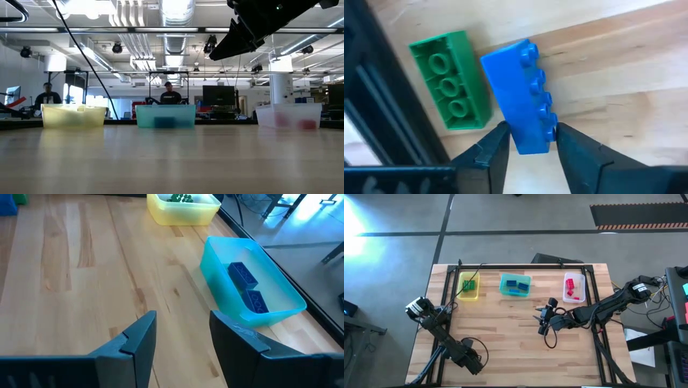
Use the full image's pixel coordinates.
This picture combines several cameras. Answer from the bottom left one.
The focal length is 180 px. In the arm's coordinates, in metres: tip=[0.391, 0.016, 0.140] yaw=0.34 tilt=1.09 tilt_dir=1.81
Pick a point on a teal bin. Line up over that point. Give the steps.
Teal bin: pixel (215, 274)
Where the gripper would land: (156, 381)
Error right in the image: about 0.094 m
Error up in the image: about 0.176 m
Image right, in the arm's axes = (cos(yaw), sin(yaw)) = (cos(0.34), sin(0.34)) = (0.943, 0.333)
Image up, in the arm's axes = (-sin(yaw), cos(yaw)) = (-0.333, 0.943)
Move = error right * image right + error up * image up = 0.094 * (0.943, 0.333) + 0.176 * (-0.333, 0.943) = (0.030, 0.197) m
Target = tip + move = (0.391, 0.016) + (0.030, 0.197) = (0.421, 0.213) m
Distance to move = sqrt(0.030^2 + 0.197^2) = 0.199 m
Already lined up (within 0.02 m)? 0.199 >= 0.02, so no
